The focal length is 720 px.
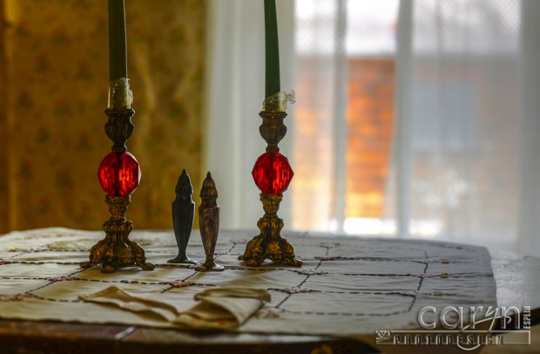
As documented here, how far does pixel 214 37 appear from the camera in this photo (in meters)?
3.50

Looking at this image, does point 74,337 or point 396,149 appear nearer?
point 74,337

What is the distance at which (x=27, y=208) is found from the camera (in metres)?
3.65

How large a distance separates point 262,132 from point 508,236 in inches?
98.4

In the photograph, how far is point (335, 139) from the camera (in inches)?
135

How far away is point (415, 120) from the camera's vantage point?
3453 mm

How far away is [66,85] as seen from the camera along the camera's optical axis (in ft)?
11.8

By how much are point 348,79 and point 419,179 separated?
0.60 m

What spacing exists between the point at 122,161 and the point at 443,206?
8.22 feet

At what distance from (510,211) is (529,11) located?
949 mm

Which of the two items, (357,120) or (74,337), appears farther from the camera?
(357,120)

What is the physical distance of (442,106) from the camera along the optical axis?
135 inches

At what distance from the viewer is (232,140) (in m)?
3.51

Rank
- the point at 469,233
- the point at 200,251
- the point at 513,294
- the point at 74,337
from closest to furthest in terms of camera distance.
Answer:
the point at 74,337
the point at 513,294
the point at 200,251
the point at 469,233

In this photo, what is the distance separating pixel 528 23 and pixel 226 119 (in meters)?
1.51

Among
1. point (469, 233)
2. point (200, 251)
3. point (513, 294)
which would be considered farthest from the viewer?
point (469, 233)

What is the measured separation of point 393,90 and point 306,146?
524 mm

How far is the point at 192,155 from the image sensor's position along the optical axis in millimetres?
3510

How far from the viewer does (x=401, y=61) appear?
3.42 meters

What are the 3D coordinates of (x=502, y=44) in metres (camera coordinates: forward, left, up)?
(3.41, -1.11, 0.63)

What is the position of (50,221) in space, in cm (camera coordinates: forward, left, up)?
(363, 111, -23)

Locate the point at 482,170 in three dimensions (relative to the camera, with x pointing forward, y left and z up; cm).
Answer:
(343, -101, 3)

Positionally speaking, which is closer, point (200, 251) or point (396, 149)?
point (200, 251)
